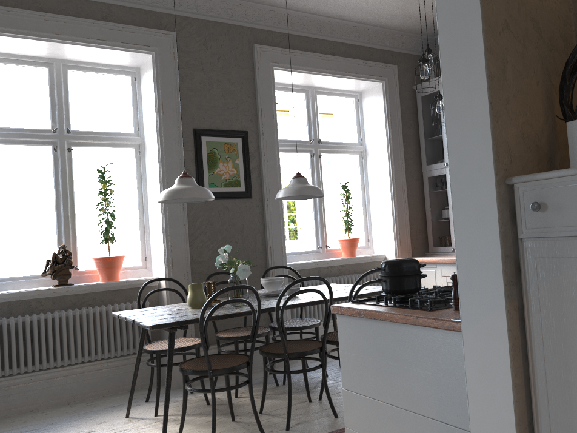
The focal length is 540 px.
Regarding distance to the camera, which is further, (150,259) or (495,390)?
(150,259)

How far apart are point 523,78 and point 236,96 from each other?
3.56 m

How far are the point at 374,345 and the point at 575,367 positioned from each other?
845mm

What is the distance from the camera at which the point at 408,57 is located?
603cm

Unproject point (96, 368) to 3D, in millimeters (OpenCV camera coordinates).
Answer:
(-1522, 1202, 4311)

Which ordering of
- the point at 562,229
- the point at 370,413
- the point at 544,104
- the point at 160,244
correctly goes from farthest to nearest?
1. the point at 160,244
2. the point at 370,413
3. the point at 544,104
4. the point at 562,229

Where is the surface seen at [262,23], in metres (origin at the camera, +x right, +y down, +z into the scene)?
(-0.24, -1.82, 5.08)

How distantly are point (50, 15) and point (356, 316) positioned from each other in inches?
135

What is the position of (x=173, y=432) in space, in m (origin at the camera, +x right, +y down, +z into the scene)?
(-0.71, 1.34, 3.37)

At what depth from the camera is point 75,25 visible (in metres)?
4.21

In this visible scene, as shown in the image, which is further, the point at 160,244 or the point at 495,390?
the point at 160,244

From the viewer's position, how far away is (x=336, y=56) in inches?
215

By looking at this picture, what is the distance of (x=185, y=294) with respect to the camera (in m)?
4.50

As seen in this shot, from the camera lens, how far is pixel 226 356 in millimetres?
3419

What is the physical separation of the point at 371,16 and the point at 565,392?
462 cm

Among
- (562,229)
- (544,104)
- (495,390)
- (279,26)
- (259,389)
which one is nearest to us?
(562,229)

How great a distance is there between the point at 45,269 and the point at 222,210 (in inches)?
58.3

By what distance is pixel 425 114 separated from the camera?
5.88 meters

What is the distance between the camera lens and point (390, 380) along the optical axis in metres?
2.04

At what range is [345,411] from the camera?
2297 mm

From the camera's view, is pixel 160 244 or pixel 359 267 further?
pixel 359 267

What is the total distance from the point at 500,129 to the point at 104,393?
3867 mm

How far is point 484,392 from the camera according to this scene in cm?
159
